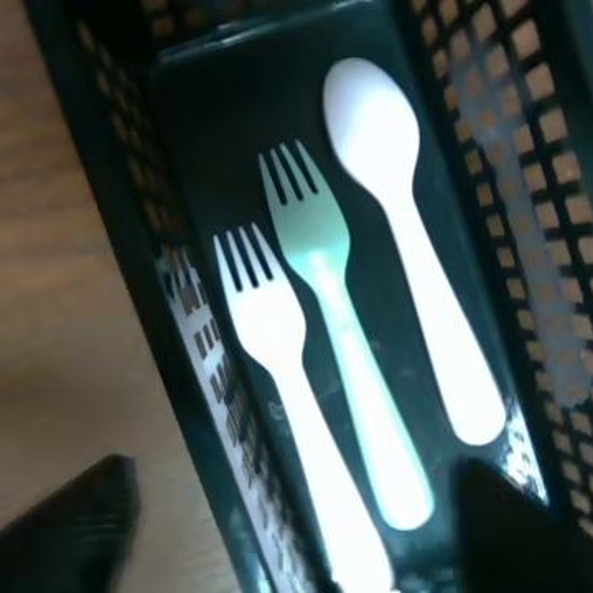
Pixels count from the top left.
> How far must the end effector move forward until its tips are level with the spoon at [407, 247], in centimeters? Leave out the unit.
12.6
> If the gripper were to line up with the spoon at [407, 247], would it shift left or right?
right
